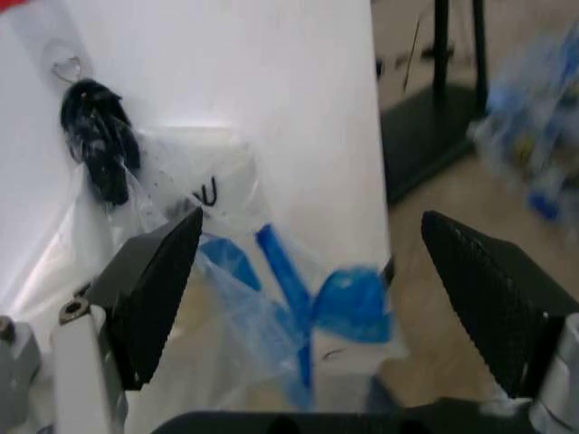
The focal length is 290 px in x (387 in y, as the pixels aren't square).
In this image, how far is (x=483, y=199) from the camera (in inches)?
38.18

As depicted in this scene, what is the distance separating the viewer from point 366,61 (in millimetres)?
598

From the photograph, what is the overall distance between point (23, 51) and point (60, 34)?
0.03 metres

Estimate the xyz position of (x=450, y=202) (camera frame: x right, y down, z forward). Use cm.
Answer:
(55.8, -4.4, 100.9)

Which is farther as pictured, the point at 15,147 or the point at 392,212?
the point at 392,212

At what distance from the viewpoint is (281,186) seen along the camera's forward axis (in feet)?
1.60

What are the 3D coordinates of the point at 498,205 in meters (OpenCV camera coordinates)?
(0.670, -0.034, 0.934)

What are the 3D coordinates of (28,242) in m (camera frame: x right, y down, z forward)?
(-0.240, 0.016, 0.269)

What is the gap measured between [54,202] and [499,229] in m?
1.04

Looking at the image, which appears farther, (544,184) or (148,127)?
(544,184)

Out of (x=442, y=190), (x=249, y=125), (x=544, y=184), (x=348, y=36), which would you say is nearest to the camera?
(x=249, y=125)

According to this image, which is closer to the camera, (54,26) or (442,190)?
(54,26)

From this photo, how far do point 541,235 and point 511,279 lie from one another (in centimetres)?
97.9

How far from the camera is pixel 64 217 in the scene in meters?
0.27

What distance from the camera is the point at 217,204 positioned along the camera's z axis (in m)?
0.38

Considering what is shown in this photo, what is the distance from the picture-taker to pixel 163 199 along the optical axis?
33.4 centimetres

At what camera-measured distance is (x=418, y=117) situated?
4.383 feet

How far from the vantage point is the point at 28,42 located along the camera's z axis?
9.73 inches

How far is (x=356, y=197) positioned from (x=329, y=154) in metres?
0.13

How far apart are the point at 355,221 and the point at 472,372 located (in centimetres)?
35.5

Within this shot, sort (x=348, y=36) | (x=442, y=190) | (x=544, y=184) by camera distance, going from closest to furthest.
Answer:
(x=348, y=36) → (x=544, y=184) → (x=442, y=190)

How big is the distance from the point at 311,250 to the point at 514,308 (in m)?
0.49

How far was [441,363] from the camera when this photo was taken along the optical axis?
2.215ft
